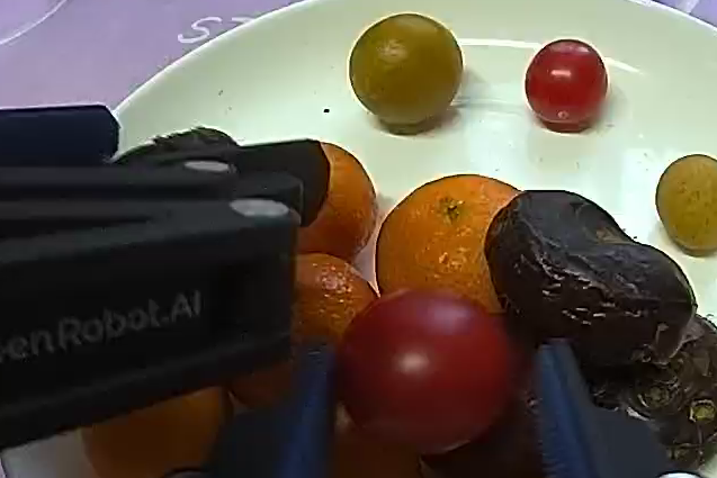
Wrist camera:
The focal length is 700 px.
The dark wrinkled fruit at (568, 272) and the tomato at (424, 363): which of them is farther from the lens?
the dark wrinkled fruit
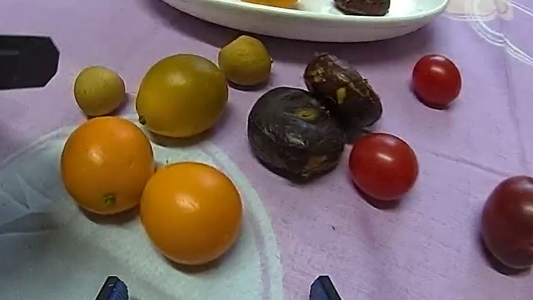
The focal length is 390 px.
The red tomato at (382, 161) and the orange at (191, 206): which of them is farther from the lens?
the red tomato
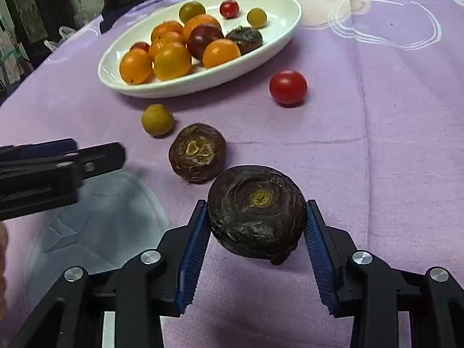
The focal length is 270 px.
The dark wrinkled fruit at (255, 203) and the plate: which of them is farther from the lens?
the plate
